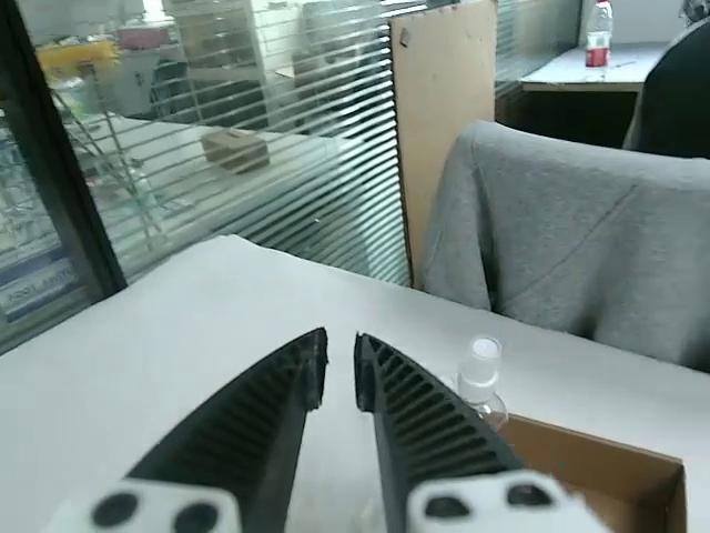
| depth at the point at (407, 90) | 114 cm |
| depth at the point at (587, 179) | 42 cm |
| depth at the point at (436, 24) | 116 cm |
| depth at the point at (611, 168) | 41 cm |
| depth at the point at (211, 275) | 71 cm |
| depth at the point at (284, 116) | 102 cm |
